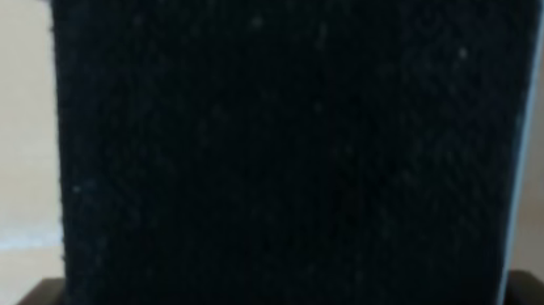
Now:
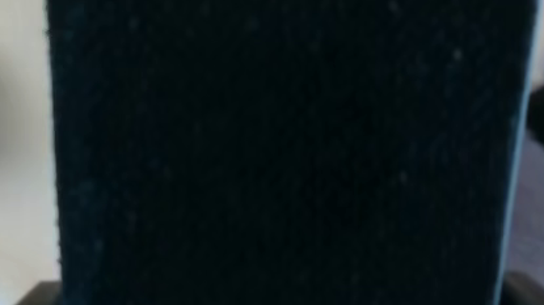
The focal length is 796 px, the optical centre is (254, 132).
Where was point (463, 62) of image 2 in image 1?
moved
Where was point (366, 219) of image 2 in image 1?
moved
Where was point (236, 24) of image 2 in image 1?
moved
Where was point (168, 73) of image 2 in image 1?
moved
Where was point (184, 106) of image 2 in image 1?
moved
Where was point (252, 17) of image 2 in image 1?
moved
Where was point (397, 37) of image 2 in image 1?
moved
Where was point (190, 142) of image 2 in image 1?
moved
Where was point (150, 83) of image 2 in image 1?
moved
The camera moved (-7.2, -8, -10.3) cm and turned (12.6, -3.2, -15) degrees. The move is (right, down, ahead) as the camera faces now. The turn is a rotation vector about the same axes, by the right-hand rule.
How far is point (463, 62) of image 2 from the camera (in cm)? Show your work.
In image 1: it moved, so can't triangulate
Depth by eye ≈ 9.3 cm
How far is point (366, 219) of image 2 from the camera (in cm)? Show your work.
In image 1: it moved, so can't triangulate
Depth by eye ≈ 10.0 cm
